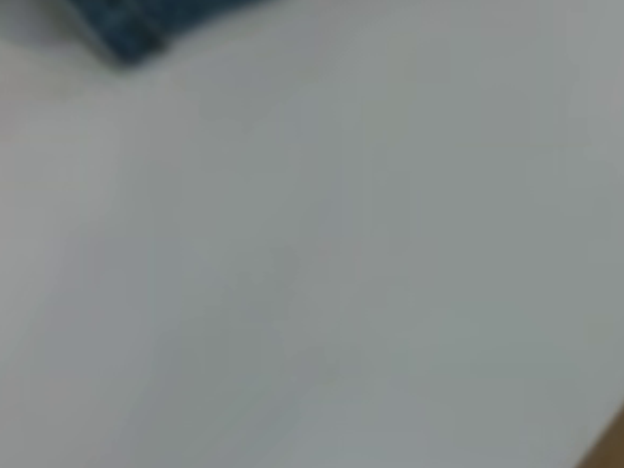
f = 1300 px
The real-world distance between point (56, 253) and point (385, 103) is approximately 11 cm.
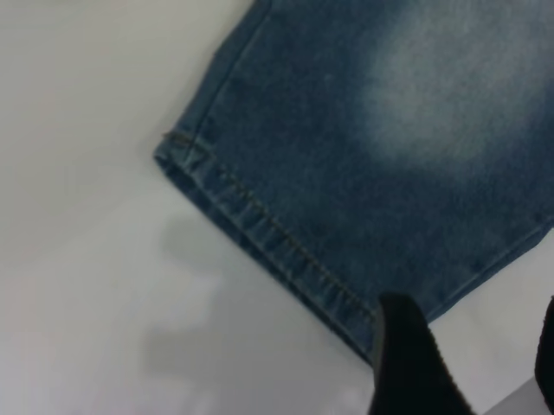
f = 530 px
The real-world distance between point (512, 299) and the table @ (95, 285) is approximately 24 cm.
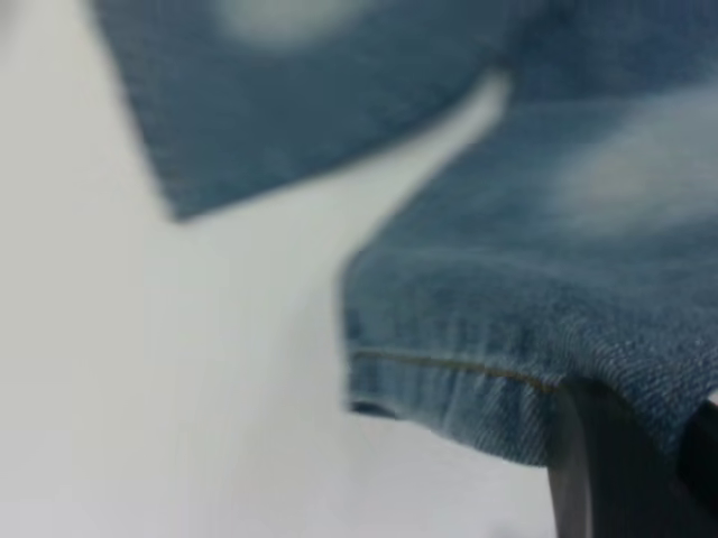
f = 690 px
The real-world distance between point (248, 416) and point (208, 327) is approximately 5 cm.
